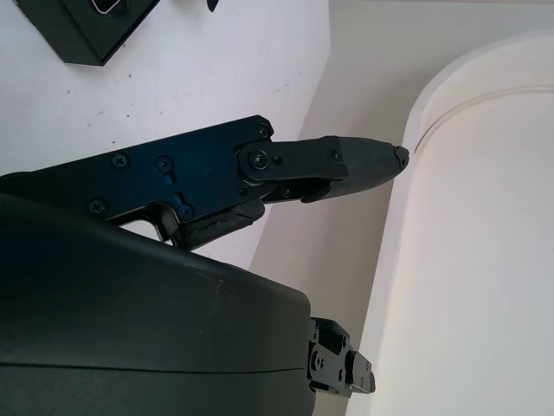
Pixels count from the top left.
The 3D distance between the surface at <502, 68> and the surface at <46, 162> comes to fifty inches.
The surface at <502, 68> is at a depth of forty-two inches.
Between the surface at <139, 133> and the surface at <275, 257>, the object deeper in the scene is the surface at <275, 257>.
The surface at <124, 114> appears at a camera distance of twelve inches.
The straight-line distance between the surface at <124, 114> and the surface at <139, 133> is one inch.
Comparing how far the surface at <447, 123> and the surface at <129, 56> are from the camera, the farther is the surface at <447, 123>.
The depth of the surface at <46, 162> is ten inches.
